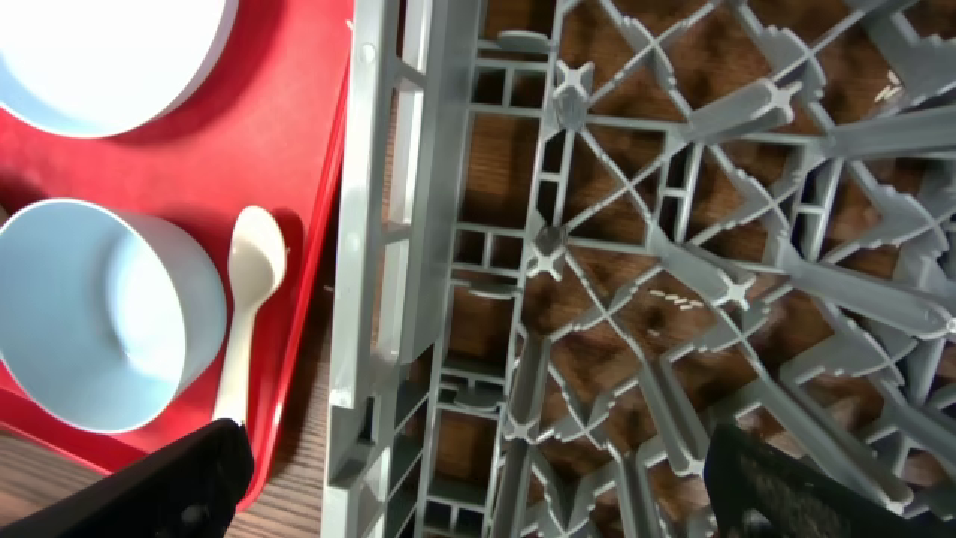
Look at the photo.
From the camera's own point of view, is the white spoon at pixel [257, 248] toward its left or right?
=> left
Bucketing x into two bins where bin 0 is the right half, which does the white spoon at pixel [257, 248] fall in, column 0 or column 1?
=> column 1
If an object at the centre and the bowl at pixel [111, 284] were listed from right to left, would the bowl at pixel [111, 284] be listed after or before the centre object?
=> after
